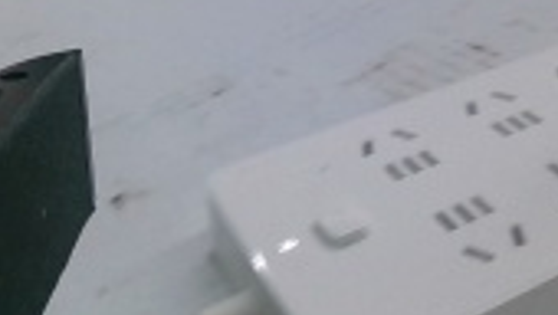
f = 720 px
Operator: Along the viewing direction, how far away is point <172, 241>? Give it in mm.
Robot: 248 mm
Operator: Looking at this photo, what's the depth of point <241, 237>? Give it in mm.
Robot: 205 mm
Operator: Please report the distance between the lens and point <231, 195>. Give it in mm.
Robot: 219 mm
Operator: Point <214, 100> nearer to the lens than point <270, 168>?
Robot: No
